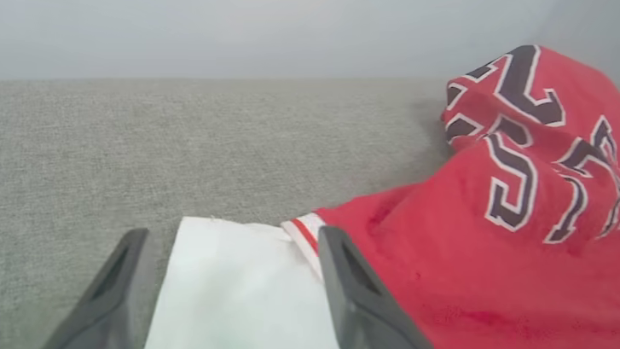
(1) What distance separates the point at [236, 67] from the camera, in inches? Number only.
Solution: 18.2
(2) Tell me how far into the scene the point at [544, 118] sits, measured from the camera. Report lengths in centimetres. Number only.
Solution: 26.7
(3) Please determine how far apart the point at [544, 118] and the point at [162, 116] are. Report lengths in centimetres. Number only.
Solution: 22.2
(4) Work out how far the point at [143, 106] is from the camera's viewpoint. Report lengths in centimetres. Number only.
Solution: 23.4
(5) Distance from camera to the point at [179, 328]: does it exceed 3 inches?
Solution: Yes
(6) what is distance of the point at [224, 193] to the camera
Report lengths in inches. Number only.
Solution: 8.0
